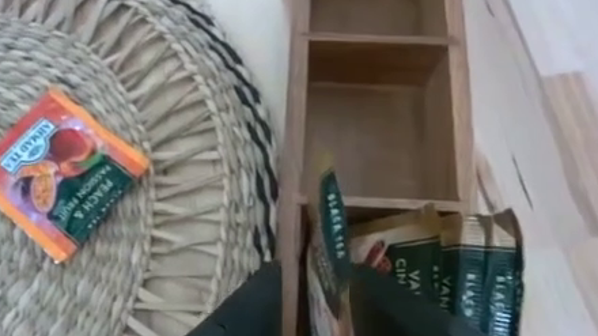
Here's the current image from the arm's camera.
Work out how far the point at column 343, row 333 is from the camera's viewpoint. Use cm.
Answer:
14cm
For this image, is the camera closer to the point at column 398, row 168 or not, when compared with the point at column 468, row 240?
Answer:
Nope
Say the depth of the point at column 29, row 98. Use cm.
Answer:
24cm
